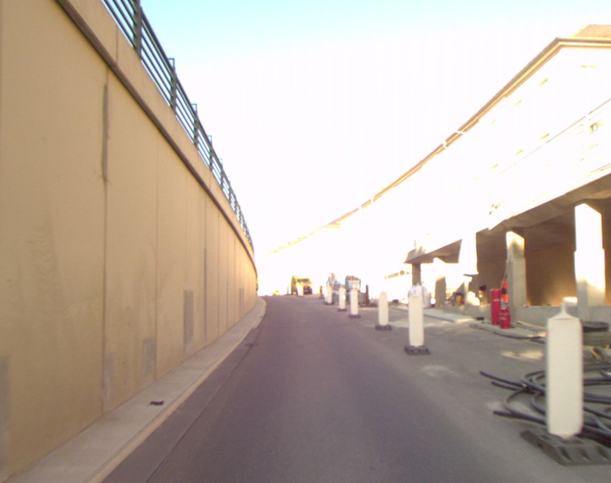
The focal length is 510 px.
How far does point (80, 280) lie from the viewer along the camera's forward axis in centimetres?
515

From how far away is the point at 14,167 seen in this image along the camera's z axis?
4.11 metres

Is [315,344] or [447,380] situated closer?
[447,380]

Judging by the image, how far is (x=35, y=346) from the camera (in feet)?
14.0

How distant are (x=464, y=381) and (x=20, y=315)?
6447 millimetres

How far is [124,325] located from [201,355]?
15.8 ft

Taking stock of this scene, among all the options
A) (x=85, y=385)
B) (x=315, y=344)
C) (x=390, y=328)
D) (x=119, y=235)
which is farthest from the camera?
(x=390, y=328)

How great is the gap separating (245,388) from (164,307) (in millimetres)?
1830

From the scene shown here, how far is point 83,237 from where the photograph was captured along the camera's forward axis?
523 centimetres

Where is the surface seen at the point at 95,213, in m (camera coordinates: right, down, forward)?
(-2.23, -0.27, 5.56)

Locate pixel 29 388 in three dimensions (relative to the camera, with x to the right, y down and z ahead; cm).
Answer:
(-223, 120, 411)

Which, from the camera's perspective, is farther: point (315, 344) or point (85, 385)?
point (315, 344)

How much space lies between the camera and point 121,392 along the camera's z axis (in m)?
6.09

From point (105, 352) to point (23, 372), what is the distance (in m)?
1.70

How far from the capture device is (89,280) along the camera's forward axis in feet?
17.5

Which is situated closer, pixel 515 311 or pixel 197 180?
pixel 197 180

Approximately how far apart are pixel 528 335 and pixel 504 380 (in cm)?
605

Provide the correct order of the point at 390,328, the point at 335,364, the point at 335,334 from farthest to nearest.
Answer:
the point at 390,328 > the point at 335,334 > the point at 335,364

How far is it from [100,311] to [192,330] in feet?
15.3

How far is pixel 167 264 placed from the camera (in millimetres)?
8408

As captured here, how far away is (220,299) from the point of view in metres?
13.9

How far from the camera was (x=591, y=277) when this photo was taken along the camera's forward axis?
1183 cm

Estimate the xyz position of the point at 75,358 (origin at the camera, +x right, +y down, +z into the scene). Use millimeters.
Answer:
(-2235, 1146, 4967)
